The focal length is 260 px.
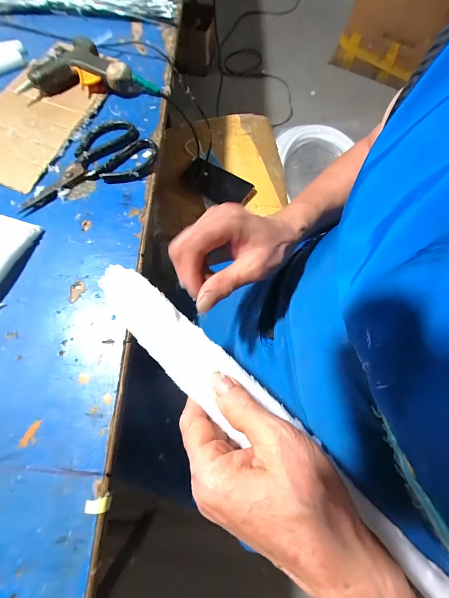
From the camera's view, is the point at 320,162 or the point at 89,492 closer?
the point at 89,492

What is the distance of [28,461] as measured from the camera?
224 mm

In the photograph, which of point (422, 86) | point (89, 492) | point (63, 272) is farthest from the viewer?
point (63, 272)

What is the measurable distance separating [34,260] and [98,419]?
7.63 inches

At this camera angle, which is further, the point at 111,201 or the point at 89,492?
the point at 111,201

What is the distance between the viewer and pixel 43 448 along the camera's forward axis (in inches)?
8.93

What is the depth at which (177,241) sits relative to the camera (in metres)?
0.206

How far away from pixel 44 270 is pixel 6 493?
0.209 m

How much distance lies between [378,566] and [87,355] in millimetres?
255

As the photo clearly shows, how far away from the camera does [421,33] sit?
3.669 ft

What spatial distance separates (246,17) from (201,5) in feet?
0.937

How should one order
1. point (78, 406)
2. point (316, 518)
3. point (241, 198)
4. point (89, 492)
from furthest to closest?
1. point (241, 198)
2. point (78, 406)
3. point (89, 492)
4. point (316, 518)

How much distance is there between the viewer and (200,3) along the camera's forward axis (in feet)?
4.038

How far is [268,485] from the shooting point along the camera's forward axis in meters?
0.121

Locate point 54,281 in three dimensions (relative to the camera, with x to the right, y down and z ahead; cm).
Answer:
(-18.7, -1.9, 28.4)

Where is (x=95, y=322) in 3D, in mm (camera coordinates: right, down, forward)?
(-134, 25, 267)

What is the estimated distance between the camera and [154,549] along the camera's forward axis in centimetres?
70.8

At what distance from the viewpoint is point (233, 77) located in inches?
57.92

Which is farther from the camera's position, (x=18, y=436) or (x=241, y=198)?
(x=241, y=198)

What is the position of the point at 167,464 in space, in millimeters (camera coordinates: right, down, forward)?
(-81, 233, 362)

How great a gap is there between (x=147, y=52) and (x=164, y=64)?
0.140 ft

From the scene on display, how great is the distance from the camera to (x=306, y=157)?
119.0 centimetres
